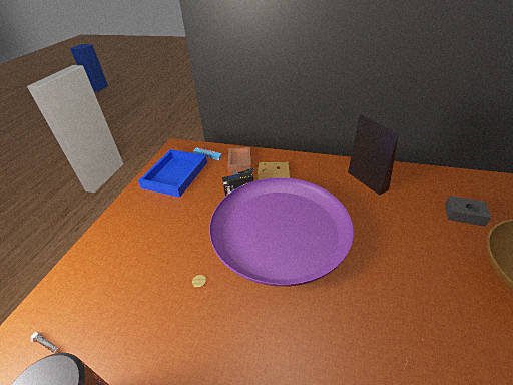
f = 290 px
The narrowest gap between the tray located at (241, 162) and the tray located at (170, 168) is 5 cm.
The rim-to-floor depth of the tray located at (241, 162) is 1 cm.
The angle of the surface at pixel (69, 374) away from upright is 90°.
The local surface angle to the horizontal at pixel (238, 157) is 1°.
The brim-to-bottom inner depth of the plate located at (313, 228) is 2 cm.
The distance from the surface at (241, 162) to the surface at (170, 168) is 18 cm.
